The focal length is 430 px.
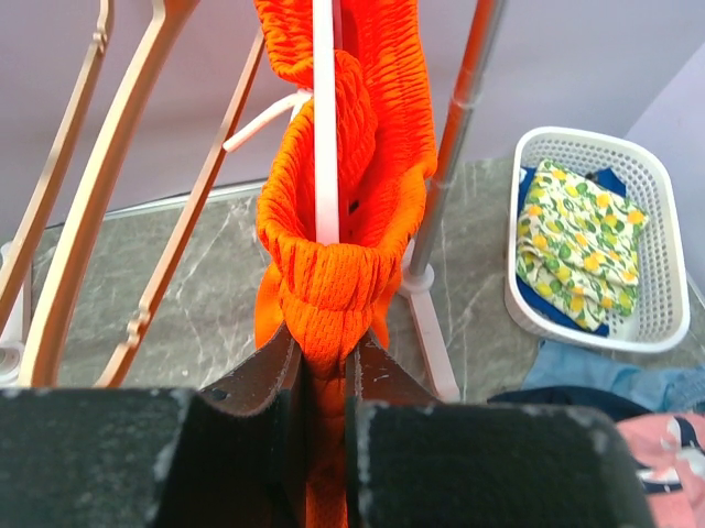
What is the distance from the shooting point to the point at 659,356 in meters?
0.617

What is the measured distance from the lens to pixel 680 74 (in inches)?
26.60

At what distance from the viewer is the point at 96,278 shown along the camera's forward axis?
2.106ft

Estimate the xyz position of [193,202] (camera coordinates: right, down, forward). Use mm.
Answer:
(-106, -43, 288)

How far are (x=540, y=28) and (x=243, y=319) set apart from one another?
1.844ft

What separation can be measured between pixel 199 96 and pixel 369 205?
0.497 meters

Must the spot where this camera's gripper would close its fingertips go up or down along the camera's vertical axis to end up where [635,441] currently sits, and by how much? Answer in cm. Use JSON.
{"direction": "down", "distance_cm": 16.1}

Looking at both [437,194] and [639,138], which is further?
[639,138]

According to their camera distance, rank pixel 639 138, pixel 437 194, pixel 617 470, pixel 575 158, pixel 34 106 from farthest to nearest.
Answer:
pixel 639 138 → pixel 575 158 → pixel 34 106 → pixel 437 194 → pixel 617 470

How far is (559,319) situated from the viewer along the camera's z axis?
60.8 cm

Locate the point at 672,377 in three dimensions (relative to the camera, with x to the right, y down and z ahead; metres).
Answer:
(0.403, 0.139, 0.534)

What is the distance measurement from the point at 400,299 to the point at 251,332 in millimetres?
222

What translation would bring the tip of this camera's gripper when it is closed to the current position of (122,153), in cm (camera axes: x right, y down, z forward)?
(-10.2, -7.1, 5.2)

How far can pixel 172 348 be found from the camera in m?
0.600

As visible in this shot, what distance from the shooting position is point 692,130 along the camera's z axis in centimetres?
67.4

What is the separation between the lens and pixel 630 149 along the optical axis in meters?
0.684

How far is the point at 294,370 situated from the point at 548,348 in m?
0.605

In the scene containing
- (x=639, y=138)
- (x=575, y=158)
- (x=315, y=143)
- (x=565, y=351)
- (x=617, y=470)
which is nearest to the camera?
(x=617, y=470)

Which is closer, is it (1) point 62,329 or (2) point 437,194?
(1) point 62,329

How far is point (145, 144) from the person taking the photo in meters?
0.609

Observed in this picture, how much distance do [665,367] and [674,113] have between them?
413 mm

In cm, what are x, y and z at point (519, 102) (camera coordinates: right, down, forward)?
(26.5, -25.8, 67.5)

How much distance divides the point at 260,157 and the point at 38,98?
11.56 inches

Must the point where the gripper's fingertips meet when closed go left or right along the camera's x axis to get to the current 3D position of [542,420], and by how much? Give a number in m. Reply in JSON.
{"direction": "right", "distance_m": 0.021}

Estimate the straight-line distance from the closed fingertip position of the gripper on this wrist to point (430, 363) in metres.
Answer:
0.464

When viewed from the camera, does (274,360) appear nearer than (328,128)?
Yes

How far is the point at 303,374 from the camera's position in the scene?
0.088 metres
